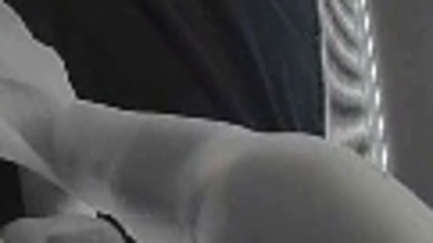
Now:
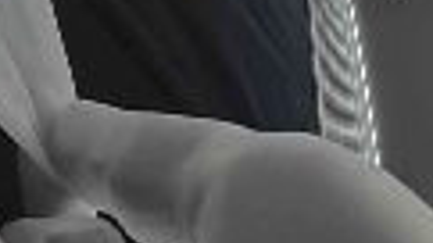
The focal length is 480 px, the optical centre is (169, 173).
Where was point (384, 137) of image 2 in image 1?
[387, 96]
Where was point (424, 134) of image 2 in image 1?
[427, 95]
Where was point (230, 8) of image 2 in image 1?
out of view
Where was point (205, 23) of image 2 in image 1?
out of view
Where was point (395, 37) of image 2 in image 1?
out of view
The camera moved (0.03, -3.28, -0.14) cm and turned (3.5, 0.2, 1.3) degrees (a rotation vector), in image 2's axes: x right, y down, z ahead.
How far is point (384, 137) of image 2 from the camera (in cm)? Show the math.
Same point in image 1: (387, 96)
Lens distortion: too large to triangulate
Depth ≈ 165.0 cm
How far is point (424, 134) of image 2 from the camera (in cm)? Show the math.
Same point in image 1: (427, 95)
Lens distortion: too large to triangulate
Depth ≈ 154.7 cm
